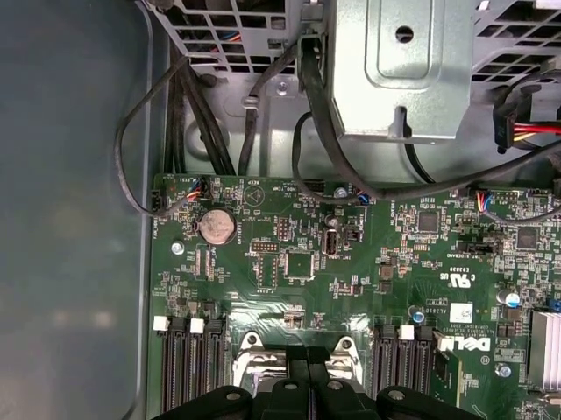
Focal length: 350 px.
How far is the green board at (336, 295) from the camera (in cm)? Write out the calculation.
Real span ≈ 23.0 cm
Edge pixels: (151, 283), (539, 309)
Span in pixels = √((539 − 151)² + (309 − 283)²) = 389 px
Distance = focal length × real span ÷ span in pixels = 350 × 23.0 ÷ 389 = 20.7 cm
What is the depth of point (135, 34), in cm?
17.9
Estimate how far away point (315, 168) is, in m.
0.216
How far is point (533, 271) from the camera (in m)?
0.201
